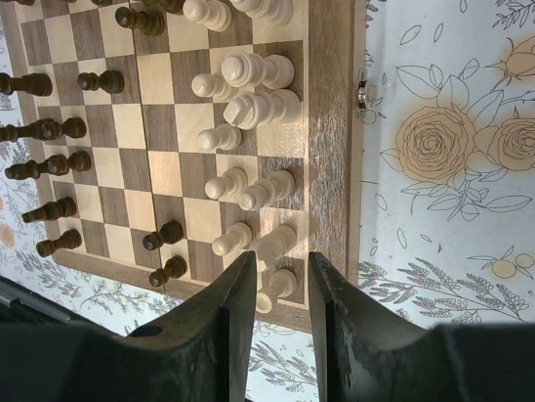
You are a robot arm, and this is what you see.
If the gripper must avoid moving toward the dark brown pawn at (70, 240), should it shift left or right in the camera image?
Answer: right
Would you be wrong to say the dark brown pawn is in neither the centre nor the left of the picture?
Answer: yes
